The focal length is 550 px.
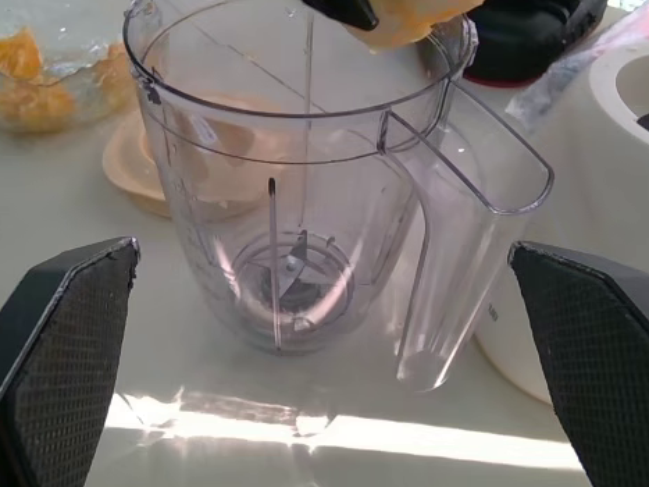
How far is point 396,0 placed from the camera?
0.199 meters

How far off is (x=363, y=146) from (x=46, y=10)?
1.489ft

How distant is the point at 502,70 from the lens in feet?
1.624

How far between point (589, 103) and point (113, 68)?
12.94 inches

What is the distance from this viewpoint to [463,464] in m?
0.276

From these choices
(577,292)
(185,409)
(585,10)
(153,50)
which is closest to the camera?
(577,292)

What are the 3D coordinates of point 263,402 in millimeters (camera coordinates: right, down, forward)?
(-33, 84, 290)

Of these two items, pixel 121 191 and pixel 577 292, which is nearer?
pixel 577 292

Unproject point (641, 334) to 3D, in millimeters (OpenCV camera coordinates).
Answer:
(39, 11, 71)

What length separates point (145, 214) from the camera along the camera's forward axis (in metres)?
0.372

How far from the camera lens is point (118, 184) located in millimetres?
362

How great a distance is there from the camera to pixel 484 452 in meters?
0.281

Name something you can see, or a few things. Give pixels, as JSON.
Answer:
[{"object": "glass bowl", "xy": [15, 42]}]

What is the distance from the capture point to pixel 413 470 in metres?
0.273

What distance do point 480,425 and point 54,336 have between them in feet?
0.865

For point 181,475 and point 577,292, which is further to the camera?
point 181,475

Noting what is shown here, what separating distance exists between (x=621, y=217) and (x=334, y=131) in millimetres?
130

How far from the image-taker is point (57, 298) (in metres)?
0.068
